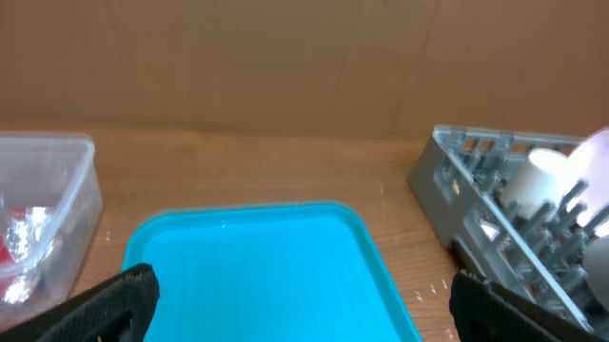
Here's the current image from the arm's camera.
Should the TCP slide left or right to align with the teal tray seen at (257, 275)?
Left
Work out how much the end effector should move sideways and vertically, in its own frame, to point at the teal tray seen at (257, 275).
Left by 57 millimetres and down by 201 millimetres
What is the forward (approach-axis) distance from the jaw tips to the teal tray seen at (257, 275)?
204 millimetres
